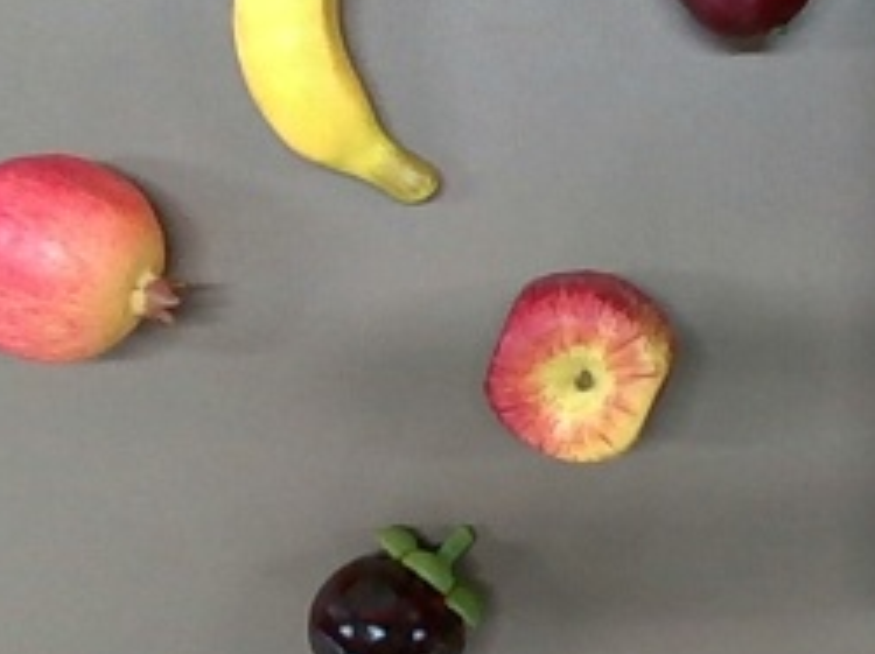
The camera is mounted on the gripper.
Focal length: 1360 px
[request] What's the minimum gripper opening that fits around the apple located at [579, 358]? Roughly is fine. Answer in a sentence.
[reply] The true width of the apple located at [579, 358] is 6 cm.
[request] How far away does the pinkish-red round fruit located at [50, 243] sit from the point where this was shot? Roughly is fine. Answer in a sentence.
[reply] The pinkish-red round fruit located at [50, 243] sits 47 cm from the camera.
